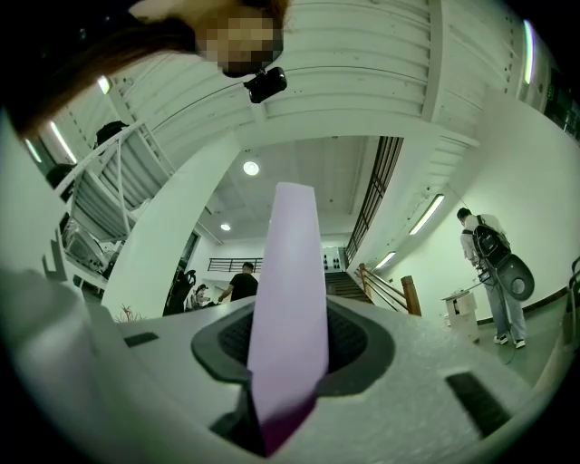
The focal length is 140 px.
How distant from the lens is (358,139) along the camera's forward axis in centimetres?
438.4

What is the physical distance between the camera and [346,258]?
20.338 feet

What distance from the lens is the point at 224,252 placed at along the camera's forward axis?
754.9cm

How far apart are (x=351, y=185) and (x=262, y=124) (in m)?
5.93

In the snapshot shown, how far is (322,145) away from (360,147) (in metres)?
1.55

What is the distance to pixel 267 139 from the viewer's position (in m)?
1.32

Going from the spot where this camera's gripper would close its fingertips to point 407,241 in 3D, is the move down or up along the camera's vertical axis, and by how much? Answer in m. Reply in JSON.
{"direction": "down", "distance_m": 0.306}

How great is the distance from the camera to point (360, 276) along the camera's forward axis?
13.867 feet

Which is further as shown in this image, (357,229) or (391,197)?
(357,229)

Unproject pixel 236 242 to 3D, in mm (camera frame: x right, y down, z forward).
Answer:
(-3279, 819, 7882)

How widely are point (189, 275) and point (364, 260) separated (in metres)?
4.54

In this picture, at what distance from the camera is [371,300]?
3.04 meters

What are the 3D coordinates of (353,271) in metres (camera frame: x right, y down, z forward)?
(2.419, 1.650, 4.889)

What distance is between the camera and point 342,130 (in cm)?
121.3

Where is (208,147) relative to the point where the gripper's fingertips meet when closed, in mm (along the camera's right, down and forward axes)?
(-715, -769, 878)

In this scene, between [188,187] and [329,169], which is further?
[329,169]

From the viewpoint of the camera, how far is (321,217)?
7530 mm

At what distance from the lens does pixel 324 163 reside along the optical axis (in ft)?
17.40

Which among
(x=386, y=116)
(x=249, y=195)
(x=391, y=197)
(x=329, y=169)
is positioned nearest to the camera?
(x=386, y=116)

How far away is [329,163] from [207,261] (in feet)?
26.21

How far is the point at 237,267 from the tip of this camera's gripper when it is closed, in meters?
7.59

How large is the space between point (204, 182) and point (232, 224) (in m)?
7.42

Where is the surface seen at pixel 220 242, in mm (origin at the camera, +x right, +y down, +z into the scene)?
(-4352, 836, 7834)

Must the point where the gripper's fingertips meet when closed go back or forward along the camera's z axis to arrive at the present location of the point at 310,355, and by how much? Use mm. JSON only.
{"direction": "back", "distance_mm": 46}

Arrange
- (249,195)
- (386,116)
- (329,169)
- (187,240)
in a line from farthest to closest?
(249,195) → (329,169) → (386,116) → (187,240)

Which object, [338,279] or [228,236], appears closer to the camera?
[338,279]

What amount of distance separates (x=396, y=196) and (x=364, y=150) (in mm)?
3761
